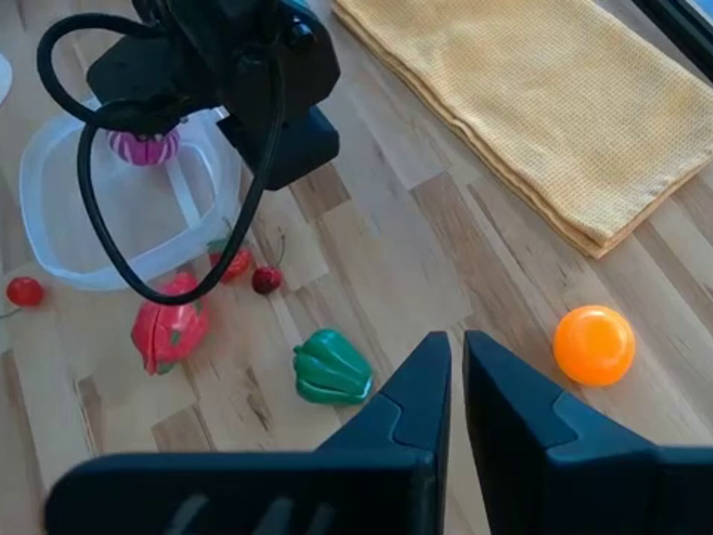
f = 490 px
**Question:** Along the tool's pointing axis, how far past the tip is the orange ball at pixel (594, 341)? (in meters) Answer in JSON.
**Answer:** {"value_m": 0.198}

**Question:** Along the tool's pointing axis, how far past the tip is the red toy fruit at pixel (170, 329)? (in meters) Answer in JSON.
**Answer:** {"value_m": 0.220}

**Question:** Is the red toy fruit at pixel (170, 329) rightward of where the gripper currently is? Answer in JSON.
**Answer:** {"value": false}

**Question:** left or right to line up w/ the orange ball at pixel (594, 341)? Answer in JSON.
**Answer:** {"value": "right"}

